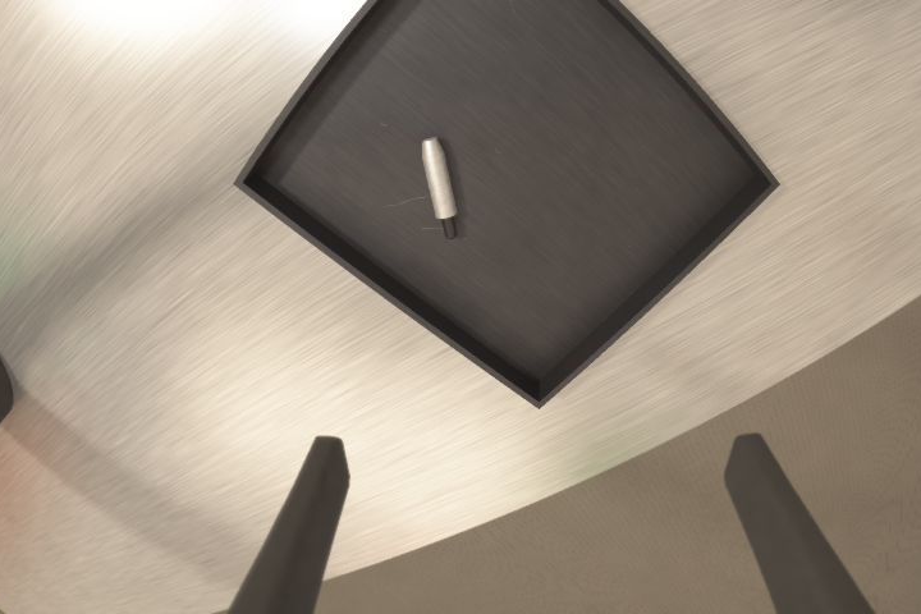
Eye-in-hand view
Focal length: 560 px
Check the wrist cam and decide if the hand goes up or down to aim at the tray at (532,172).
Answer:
Up.
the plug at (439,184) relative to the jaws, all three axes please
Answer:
Left 35 mm, then up 29 mm, then forward 135 mm.
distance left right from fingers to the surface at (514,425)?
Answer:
Left 1 mm.
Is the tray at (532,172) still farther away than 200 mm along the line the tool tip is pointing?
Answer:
Nope.
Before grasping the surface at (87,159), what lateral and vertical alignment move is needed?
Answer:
Left 219 mm, then up 53 mm.
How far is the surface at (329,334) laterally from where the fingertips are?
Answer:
Left 97 mm.
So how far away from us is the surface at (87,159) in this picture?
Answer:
226 mm.
